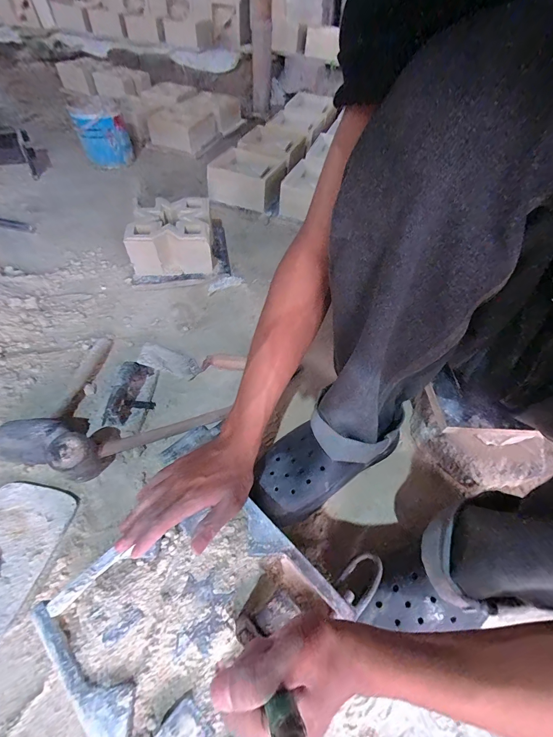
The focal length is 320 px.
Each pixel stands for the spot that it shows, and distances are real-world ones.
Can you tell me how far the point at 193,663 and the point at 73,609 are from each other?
13.7 centimetres

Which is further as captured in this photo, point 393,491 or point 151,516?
point 393,491

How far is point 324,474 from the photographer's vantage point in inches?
18.40

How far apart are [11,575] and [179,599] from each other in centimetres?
28.7

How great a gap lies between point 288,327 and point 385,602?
348 mm

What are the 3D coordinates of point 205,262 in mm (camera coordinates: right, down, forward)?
(-186, -278, 837)

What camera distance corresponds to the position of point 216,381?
67.4 cm

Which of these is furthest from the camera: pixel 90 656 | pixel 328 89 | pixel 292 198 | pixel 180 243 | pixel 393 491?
pixel 328 89

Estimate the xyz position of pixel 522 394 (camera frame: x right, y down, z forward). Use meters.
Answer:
(0.289, 0.031, 0.374)

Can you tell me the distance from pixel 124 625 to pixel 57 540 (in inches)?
8.75

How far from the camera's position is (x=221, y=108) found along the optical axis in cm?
162.0

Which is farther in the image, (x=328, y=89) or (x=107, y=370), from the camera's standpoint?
(x=328, y=89)

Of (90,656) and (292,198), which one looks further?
(292,198)

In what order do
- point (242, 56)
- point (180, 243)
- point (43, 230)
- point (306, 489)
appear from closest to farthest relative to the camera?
point (306, 489), point (180, 243), point (43, 230), point (242, 56)

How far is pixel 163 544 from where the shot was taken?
36.5 centimetres

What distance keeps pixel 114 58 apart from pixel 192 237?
1711mm

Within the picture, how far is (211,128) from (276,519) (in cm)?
173.6

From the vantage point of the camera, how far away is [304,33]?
184.6 cm

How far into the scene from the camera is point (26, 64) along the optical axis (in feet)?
4.90

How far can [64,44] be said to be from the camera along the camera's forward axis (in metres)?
1.56

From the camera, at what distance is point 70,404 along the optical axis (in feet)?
2.00

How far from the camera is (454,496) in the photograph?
1.645ft

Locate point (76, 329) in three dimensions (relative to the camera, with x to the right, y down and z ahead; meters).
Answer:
(-0.452, -0.089, 0.726)
